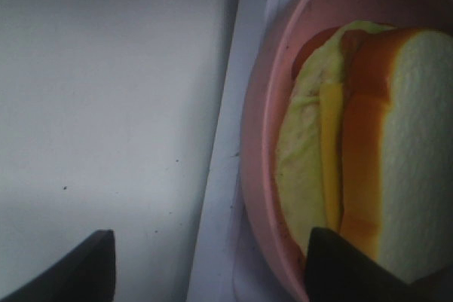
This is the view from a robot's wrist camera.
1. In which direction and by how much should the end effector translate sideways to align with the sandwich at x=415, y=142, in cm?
Roughly 9.3 cm right for the sandwich at x=415, y=142.
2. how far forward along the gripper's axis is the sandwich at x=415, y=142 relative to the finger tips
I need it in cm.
It's 5.9 cm.
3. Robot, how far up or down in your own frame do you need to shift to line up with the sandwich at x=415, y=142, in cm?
Target offset 1.8 cm up.
